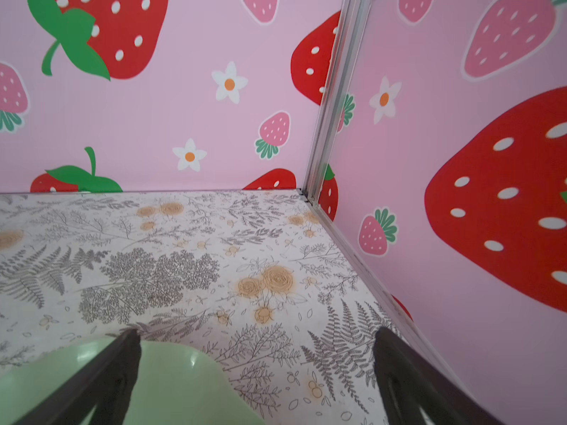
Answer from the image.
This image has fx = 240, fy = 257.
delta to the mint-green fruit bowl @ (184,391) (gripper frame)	4.8cm to the left; 8.9cm down; 3.0cm forward
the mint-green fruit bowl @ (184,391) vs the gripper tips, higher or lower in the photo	lower
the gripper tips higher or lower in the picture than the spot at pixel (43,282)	lower
